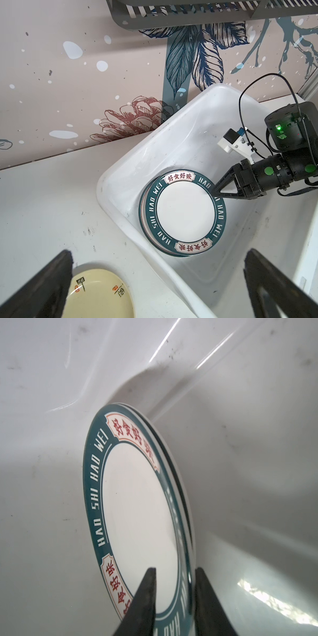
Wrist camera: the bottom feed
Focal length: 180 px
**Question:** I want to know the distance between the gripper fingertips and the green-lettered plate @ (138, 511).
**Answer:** ~6.6 cm.

